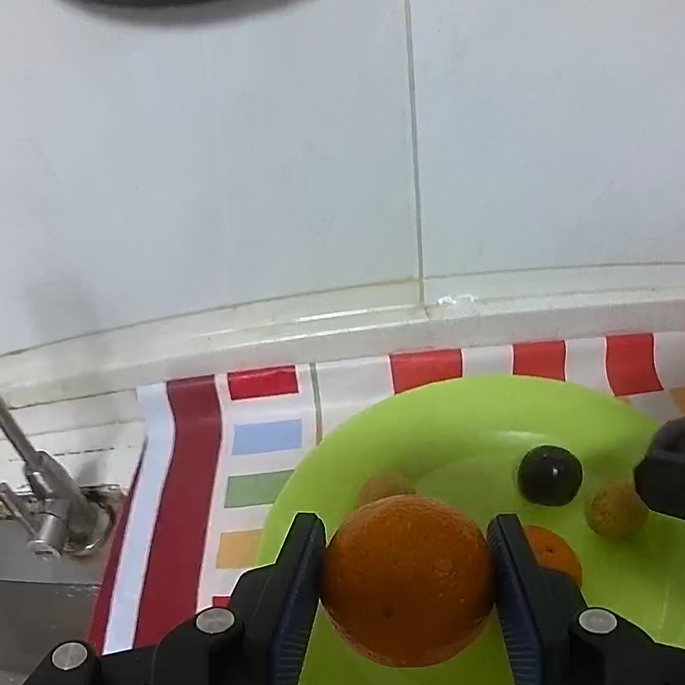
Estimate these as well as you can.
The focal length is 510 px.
If the robot picked up the dark round fruit near 549,476 and carried it to the large orange near 408,578, would that object end up farther from the camera or closer to it than where it started?
Answer: closer
For the dark round fruit near 549,476 to end up at the large orange near 408,578, does it shift right or left?
Answer: left
Is the large orange near 408,578 under 3.2 in wide? Return a boolean.
Answer: True
